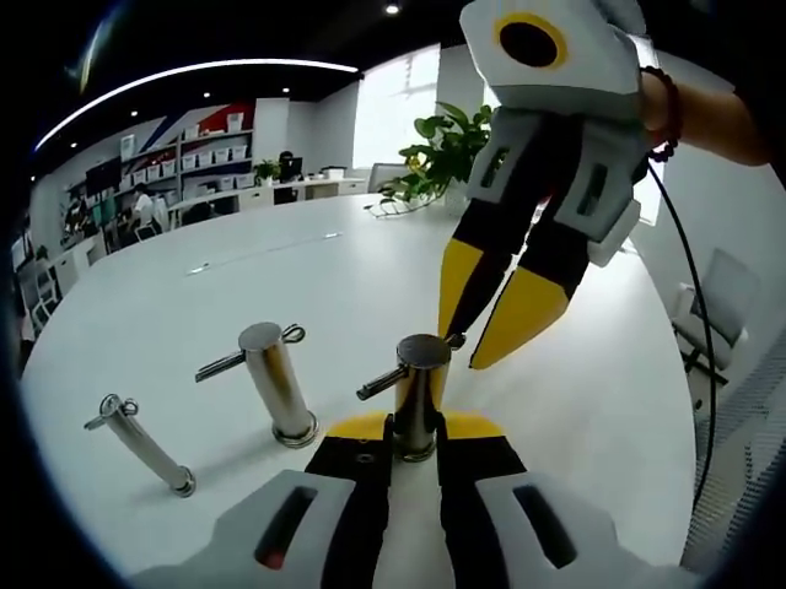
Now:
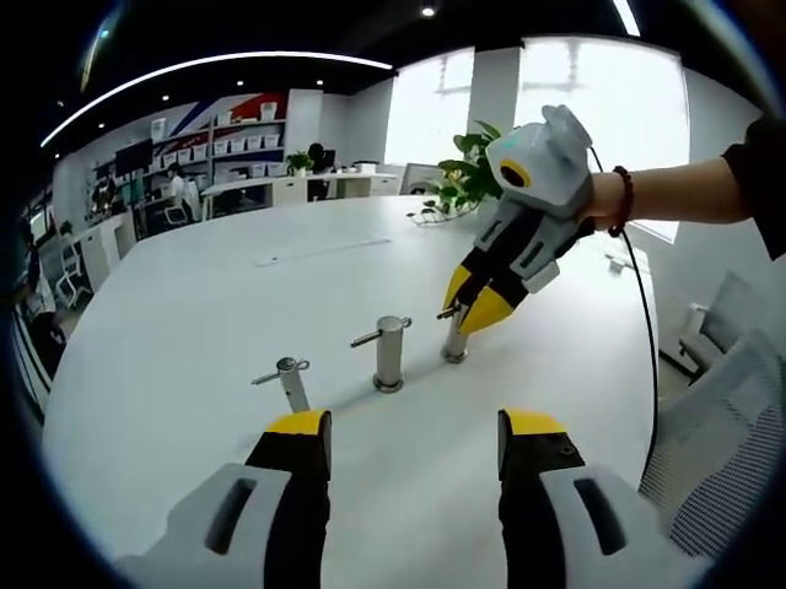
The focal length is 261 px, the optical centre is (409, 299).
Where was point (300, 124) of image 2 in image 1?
[267, 134]
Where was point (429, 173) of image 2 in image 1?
[396, 172]
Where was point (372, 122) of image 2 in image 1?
[339, 127]
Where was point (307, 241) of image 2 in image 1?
[249, 242]
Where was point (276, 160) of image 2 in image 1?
[244, 171]
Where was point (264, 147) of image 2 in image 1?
[232, 160]
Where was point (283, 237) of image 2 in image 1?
[225, 241]
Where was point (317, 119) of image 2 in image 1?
[284, 128]
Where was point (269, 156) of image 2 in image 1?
[237, 168]
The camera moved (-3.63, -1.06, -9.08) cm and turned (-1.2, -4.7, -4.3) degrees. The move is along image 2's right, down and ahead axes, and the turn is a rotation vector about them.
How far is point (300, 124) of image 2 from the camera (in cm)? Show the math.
In image 1: (267, 134)
Lens distortion: too large to triangulate
Depth: about 404.0 cm
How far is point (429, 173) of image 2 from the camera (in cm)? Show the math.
In image 1: (396, 172)
Lens distortion: too large to triangulate
Depth: about 205.3 cm
